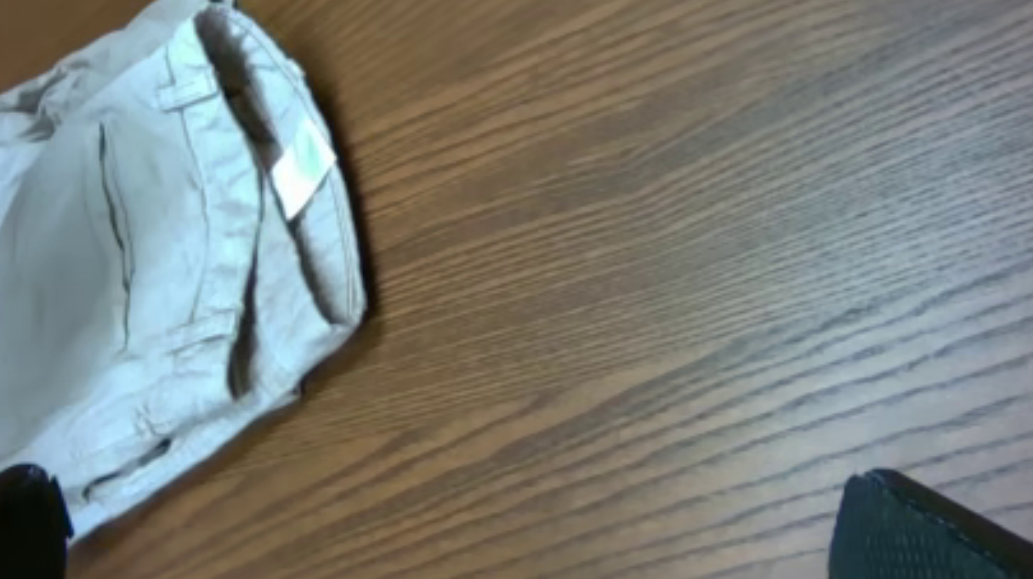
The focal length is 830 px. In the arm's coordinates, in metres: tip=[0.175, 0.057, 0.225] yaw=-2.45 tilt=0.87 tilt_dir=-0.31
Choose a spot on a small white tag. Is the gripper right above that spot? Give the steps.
Small white tag: pixel (307, 161)
Spot straight below the gripper: (814, 465)
Error right in the image ≈ -0.238 m
Error up in the image ≈ 0.152 m
Image right, in the arm's axes = (cos(yaw), sin(yaw)) = (cos(-2.45), sin(-2.45)) = (-0.770, -0.638)
Image up, in the arm's axes = (-sin(yaw), cos(yaw)) = (0.638, -0.770)
Move = error right · image right + error up · image up = -0.238 · (-0.770, -0.638) + 0.152 · (0.638, -0.770) = (0.280, 0.035) m
Target = tip + move = (0.175, 0.057) + (0.280, 0.035) = (0.455, 0.092) m
Length of the move = √(0.280² + 0.035²) = 0.282 m
Lined up (within 0.02 m)? 0.282 ≥ 0.02, so no
